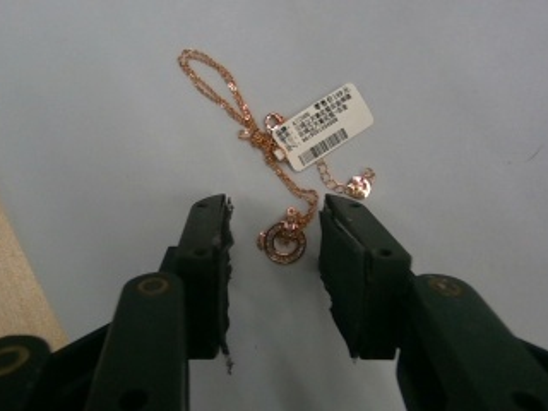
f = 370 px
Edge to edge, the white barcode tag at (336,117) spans 1.4cm.
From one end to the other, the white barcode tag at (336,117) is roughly 3.0cm.
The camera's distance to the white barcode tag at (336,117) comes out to 11.6cm.
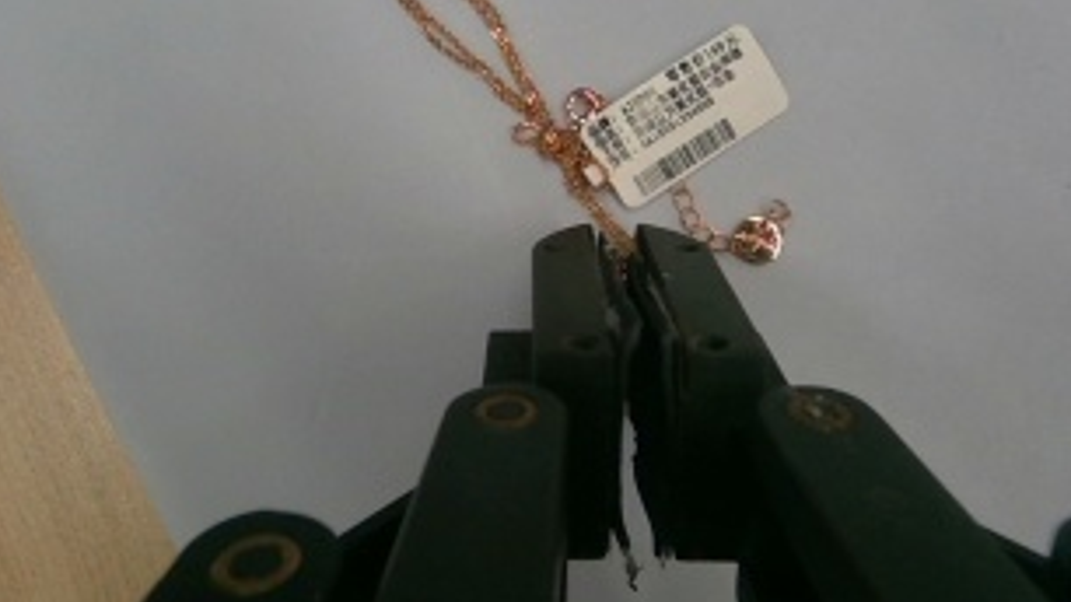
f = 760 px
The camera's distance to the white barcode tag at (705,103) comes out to 11.6cm.
